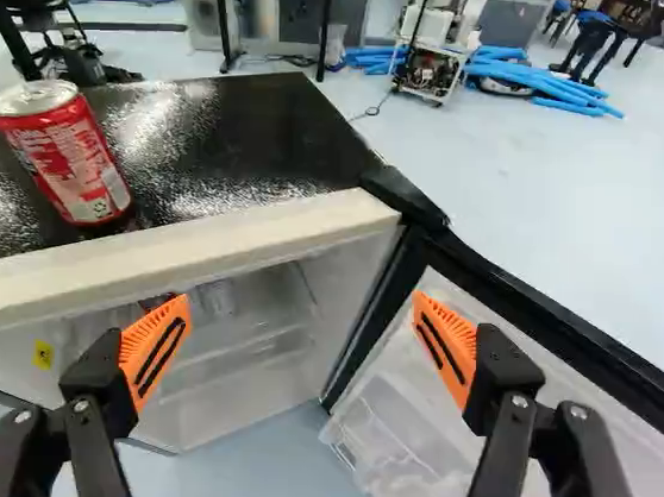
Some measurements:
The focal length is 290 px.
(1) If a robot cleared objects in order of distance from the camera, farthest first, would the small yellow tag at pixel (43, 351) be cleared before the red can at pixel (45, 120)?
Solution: yes
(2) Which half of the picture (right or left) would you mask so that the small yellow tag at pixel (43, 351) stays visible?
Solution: right
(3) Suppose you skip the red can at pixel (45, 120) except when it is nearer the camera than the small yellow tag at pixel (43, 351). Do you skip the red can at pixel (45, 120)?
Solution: no
